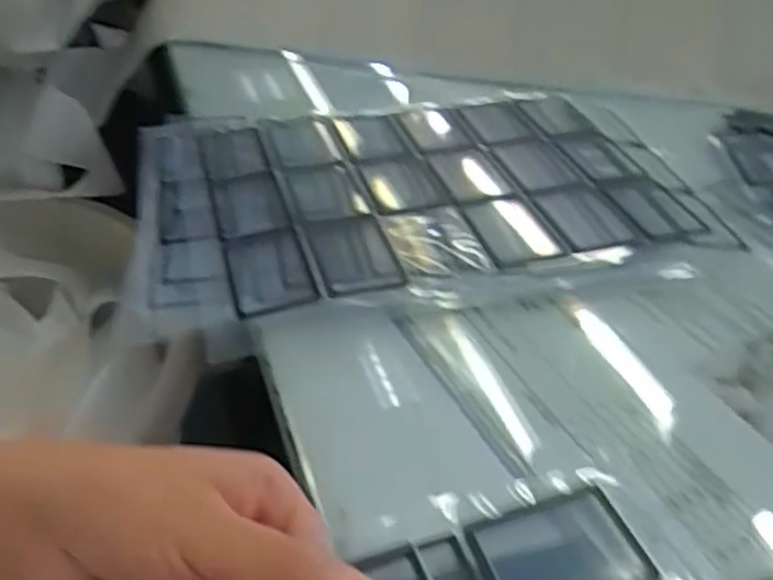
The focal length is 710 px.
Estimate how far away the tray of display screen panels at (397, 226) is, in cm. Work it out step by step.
Edges: (125, 291), (746, 245)
Real size ~ 38.8 cm
Size in the image = sqrt((746 - 125)**2 + (291 - 245)**2) = 623 px
Depth = focal length * real size / size in the image = 710 * 38.8 / 623 = 44.2 cm
